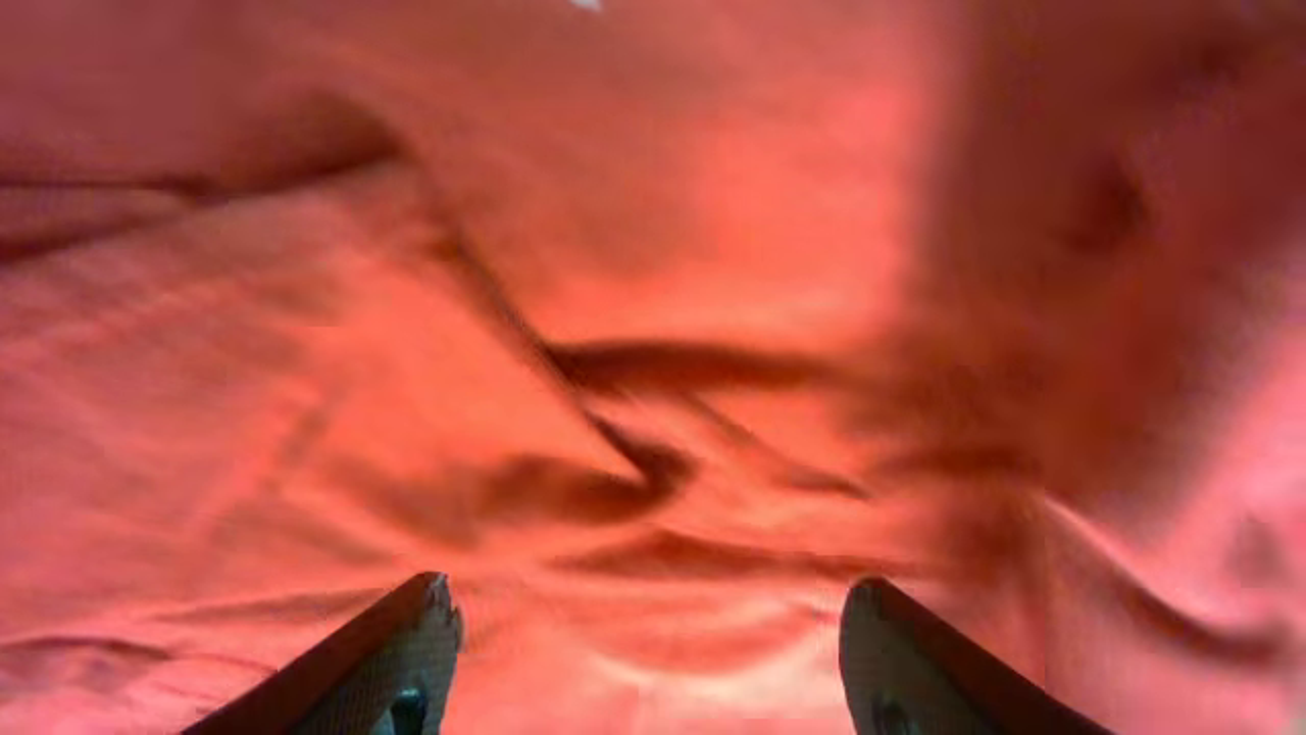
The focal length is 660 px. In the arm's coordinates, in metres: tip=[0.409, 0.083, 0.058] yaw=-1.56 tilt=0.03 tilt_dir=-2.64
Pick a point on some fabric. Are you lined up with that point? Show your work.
Fabric: pixel (664, 313)
Going straight down, the gripper lands at: (644, 431)
Error right in the image ≈ 0.004 m
Error up in the image ≈ 0.025 m
Image right, in the arm's axes = (cos(yaw), sin(yaw)) = (cos(-1.56), sin(-1.56)) = (0.011, -1.000)
Image up, in the arm's axes = (-sin(yaw), cos(yaw)) = (1.000, 0.011)
Move = error right × image right + error up × image up = 0.004 × (0.011, -1.000) + 0.025 × (1.000, 0.011) = (0.025, -0.004) m
New position = tip + move = (0.409, 0.083) + (0.025, -0.004) = (0.434, 0.079) m
Length of the move = √(0.025² + (-0.004)²) = 0.025 m
Lined up (within 0.02 m)? 0.025 ≥ 0.02, so no
